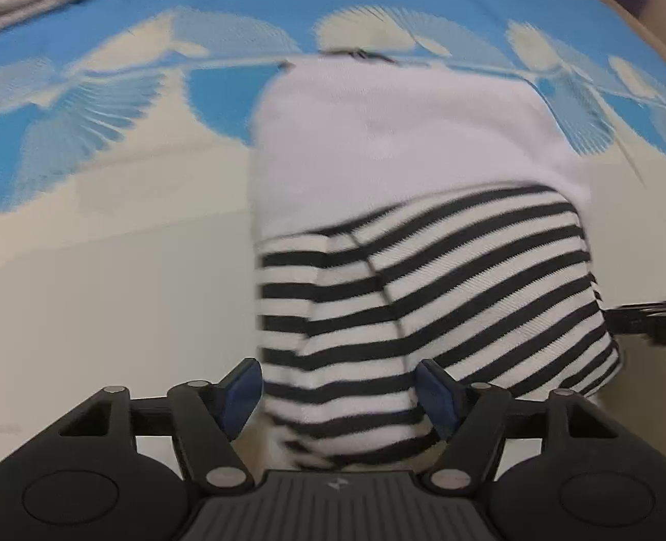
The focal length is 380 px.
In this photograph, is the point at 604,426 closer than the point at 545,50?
Yes

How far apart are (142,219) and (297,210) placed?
0.426 ft

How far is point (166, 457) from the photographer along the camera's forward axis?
16.1 centimetres

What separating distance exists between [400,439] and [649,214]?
1.286ft

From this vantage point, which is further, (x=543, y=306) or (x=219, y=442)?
(x=543, y=306)

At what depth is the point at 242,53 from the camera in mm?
348

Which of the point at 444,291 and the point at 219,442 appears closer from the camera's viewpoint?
the point at 219,442

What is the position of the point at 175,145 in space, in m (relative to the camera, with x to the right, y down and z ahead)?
(-0.126, -0.100, 0.274)

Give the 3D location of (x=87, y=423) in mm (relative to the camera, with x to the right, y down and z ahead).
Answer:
(-62, 38, 75)

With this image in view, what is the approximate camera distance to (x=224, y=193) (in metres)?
0.254

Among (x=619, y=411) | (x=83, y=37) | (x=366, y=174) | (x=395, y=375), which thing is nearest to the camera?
(x=395, y=375)

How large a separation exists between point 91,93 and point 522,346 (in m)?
0.411

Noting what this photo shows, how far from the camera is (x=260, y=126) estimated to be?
7.65 inches

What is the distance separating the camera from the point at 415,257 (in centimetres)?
15.8

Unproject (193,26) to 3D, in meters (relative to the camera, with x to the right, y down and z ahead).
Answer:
(-0.169, -0.294, 0.369)

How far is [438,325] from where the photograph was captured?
0.490 feet

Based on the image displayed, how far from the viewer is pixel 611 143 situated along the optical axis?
364 mm

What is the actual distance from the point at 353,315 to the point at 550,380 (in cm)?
9.2

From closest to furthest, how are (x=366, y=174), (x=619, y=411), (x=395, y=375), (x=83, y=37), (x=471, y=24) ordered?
(x=395, y=375) → (x=366, y=174) → (x=619, y=411) → (x=83, y=37) → (x=471, y=24)

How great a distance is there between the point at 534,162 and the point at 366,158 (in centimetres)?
10.1

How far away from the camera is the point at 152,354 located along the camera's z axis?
19.6 cm

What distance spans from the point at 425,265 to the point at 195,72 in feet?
1.023

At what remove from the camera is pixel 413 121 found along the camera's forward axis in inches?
7.35
